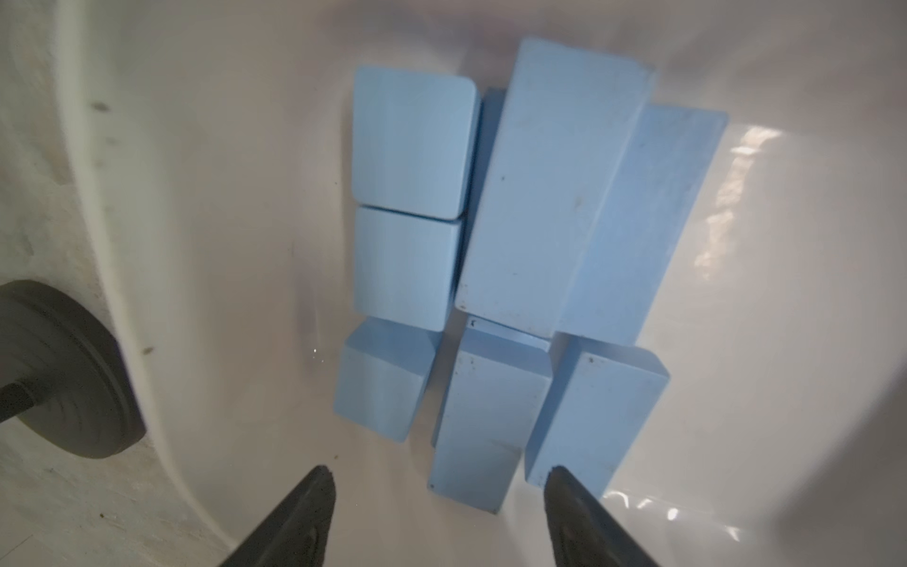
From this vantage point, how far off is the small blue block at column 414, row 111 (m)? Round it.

about 0.07 meters

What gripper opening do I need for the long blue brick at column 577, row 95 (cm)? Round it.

about 3 centimeters

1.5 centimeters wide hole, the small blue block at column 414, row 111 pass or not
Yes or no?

no

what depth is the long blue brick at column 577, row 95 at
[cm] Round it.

about 7 centimeters

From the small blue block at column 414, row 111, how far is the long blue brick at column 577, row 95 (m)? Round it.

about 0.04 meters

